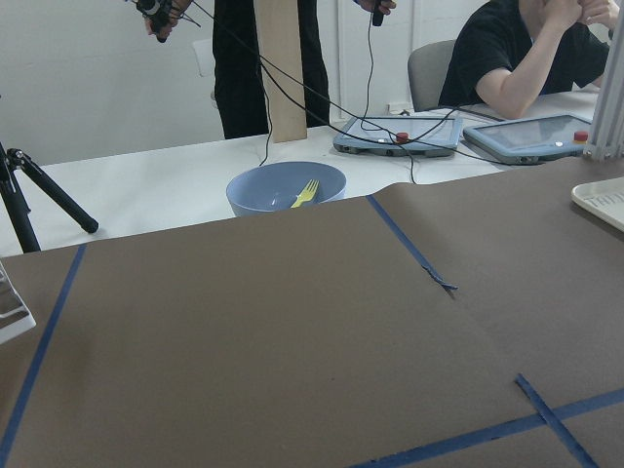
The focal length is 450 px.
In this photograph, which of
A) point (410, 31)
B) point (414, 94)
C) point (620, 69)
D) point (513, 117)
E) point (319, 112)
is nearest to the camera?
point (620, 69)

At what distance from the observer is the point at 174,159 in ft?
3.767

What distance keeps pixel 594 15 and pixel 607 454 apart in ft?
4.209

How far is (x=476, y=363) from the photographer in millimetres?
379

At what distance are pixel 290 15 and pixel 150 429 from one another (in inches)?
38.72

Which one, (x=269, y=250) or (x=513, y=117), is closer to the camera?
(x=269, y=250)

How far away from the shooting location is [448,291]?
18.25 inches

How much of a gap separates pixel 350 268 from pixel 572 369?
232 millimetres

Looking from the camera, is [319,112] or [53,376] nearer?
[53,376]

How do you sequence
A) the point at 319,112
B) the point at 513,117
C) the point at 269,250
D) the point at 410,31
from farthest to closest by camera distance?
the point at 410,31, the point at 319,112, the point at 513,117, the point at 269,250

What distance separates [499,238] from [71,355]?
476mm

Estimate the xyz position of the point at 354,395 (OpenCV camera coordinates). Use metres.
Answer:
(0.033, 0.126, 0.361)

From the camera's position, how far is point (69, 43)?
2.026 meters

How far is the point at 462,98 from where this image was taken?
140.4 cm

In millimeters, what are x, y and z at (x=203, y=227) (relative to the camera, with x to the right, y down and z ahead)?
(-148, -12, 616)

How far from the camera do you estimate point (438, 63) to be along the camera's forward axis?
1.553m

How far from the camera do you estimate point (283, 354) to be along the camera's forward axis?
40.4cm

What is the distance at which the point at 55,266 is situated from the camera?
55.8cm

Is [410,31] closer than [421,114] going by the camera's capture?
No

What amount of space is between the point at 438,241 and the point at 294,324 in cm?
21.4

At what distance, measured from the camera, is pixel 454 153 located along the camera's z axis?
3.409 feet

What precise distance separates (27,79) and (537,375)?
94.02 inches

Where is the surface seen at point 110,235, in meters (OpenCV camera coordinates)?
(-0.370, -0.002, 0.832)
